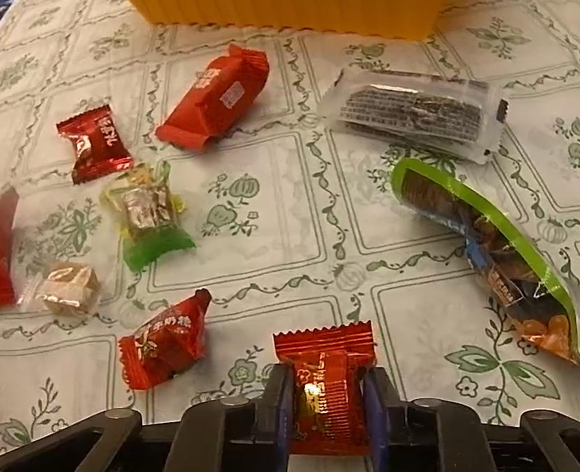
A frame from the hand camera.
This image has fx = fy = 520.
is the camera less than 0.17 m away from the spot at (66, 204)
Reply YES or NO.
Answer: NO
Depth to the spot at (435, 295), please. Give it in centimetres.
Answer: About 19.0 cm
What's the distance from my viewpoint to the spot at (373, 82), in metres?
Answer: About 0.248 m
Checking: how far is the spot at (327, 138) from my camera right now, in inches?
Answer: About 10.2 in
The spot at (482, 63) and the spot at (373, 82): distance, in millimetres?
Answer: About 82 mm
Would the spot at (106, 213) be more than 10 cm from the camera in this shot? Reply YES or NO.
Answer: YES
